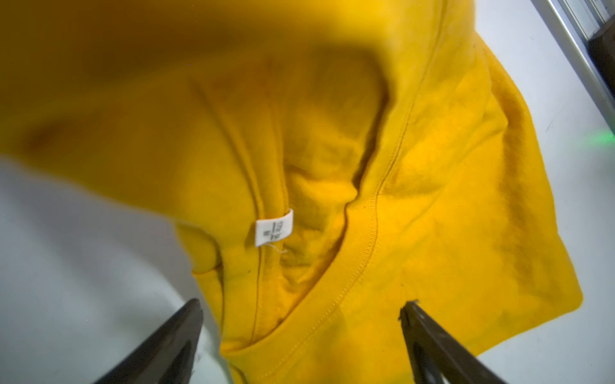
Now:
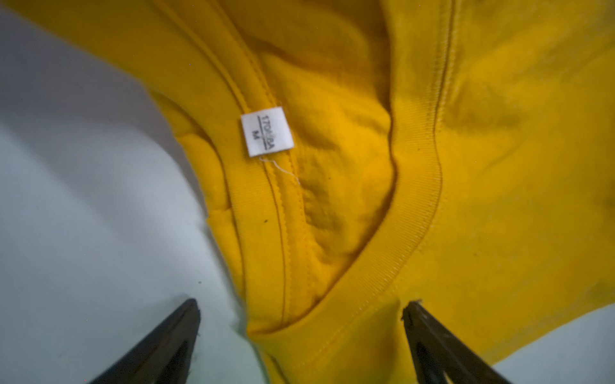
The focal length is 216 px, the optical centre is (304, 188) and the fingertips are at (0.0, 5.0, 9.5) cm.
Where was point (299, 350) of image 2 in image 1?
[263, 363]
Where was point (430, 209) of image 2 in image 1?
[368, 252]
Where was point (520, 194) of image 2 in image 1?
[433, 242]
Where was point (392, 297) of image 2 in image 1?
[338, 318]
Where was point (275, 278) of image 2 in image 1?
[249, 307]
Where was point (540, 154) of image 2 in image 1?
[444, 213]
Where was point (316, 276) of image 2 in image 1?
[281, 303]
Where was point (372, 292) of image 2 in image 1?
[322, 314]
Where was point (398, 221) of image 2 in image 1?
[344, 261]
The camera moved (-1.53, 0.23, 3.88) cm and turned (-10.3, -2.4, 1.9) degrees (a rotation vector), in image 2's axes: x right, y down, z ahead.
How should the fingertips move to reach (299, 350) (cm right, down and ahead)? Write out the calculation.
In image 1: (263, 363)
Lens distortion: small
Without the rotation = (263, 363) rotated by (10.3, 2.4, -1.9) degrees = (281, 306)
Shift in y = 306 - 350 = -44 px
Pixels from centre = 306 - 188 = 118 px
Depth = (focal length · move down - pixels from centre · move ahead) / shift = (216 · 0.23 - 118 · 3.88) / (-44) = (49.68 - 457.84) / (-44) = -408.16 / (-44) = 9.3 cm
Right of the camera ≈ -0.2 cm
Down from the camera ≈ 6.6 cm
From the fingertips = (right, down, depth) - fingertips = (-0.2, 6.6, 9.3) - (0.0, 5.0, 9.5) = (-0.2, 1.6, -0.2) cm
Between the fingers? maybe
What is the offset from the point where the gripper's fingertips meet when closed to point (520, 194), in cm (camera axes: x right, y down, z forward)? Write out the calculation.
In image 1: (433, 242)
Lens distortion: small
Without the rotation = (433, 242) rotated by (10.3, 2.4, -1.9) degrees = (443, 199)
Shift in x = 443 - 520 = -77 px
Pixels from centre = 443 - 304 = 139 px
Depth = (focal length · move right - pixels from centre · move ahead) / shift = (216 · (-1.53) - 139 · 3.88) / (-77) = (-330.48 - 539.32) / (-77) = -869.8 / (-77) = 11.3 cm
Right of the camera = (x - centre x) · depth / focal length = (520 - 304) · 11.3 / 216 = 11.3 cm
Down from the camera = (y - centre y) · depth / focal length = (194 - 188) · 11.3 / 216 = 0.3 cm
From the fingertips = (right, down, depth) - fingertips = (11.3, 0.3, 11.3) - (0.0, 5.0, 9.5) = (11.3, -4.7, 1.8) cm
Between the fingers? no
